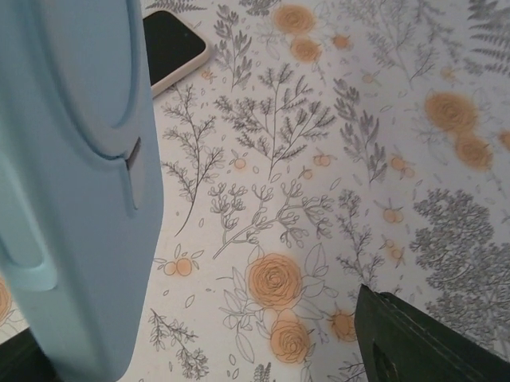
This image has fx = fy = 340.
From the dark phone seen at (174,45), is the gripper toward the left or right edge of the image?
Answer:
right
Does the cream phone case seen at (196,63) fall outside a 20 cm radius around the gripper's fingertips?
Answer:
yes
So, is the light-blue case seen at (20,72) currently left of my fingers?
Answer:
yes
